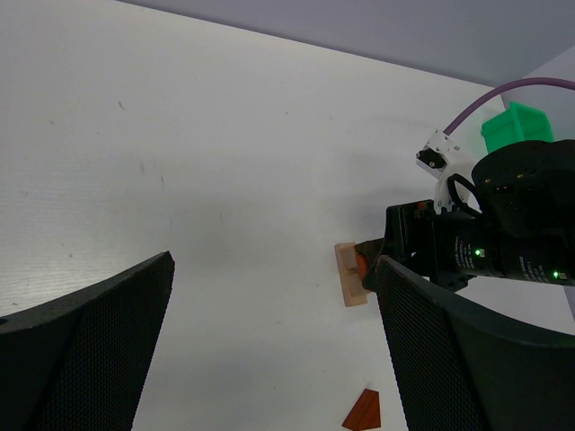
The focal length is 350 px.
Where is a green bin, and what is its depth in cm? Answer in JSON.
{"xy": [522, 123], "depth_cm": 74.2}
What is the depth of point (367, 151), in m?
0.60
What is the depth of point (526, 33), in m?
0.69
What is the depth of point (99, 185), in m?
0.41
